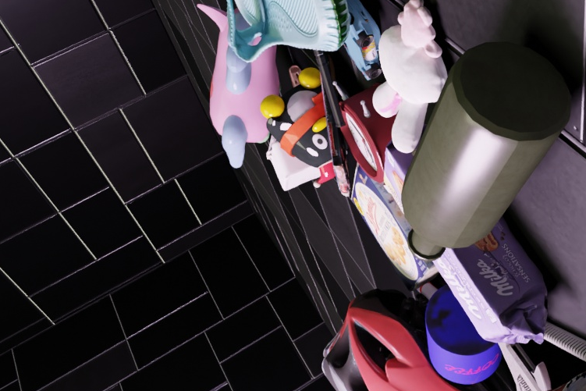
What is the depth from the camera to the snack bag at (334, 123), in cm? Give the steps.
Edge pixels: (323, 52), (346, 197)
True size parallel to the image plane ≈ 16.3 cm
Apparent size = √((346 − 323)² + (197 − 52)²) = 147 px
Focal length ≈ 720 px
Distance from the camera = focal length × true size ÷ apparent size = 720 × 16.3 ÷ 147 = 79.8 cm
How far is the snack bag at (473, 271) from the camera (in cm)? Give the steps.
Edge pixels: (391, 145), (522, 343)
True size parallel to the image plane ≈ 20.3 cm
Apparent size = √((522 − 391)² + (343 − 145)²) = 237 px
Distance from the camera = focal length × true size ÷ apparent size = 720 × 20.3 ÷ 237 = 61.7 cm
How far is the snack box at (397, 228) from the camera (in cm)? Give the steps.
Edge pixels: (355, 169), (424, 282)
True size parallel to the image plane ≈ 15.6 cm
Apparent size = √((424 − 355)² + (282 − 169)²) = 132 px
Distance from the camera = focal length × true size ÷ apparent size = 720 × 15.6 ÷ 132 = 85.1 cm
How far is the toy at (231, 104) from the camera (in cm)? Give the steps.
Edge pixels: (217, 8), (236, 168)
True size parallel to the image plane ≈ 21.6 cm
Apparent size = √((236 − 217)² + (168 − 8)²) = 161 px
Distance from the camera = focal length × true size ÷ apparent size = 720 × 21.6 ÷ 161 = 96.6 cm
